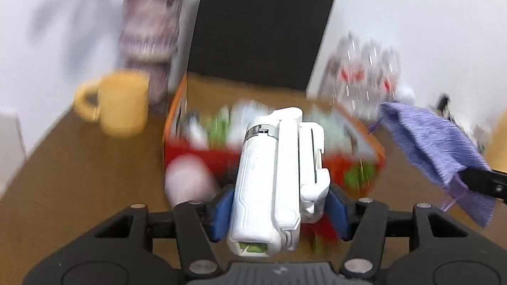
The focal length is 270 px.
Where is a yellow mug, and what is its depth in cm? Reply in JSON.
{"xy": [121, 109], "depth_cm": 36.4}
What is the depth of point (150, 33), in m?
0.425
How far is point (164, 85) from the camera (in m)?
0.524
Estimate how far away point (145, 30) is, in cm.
41.8
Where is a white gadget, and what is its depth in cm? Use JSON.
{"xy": [281, 186], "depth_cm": 13.6}
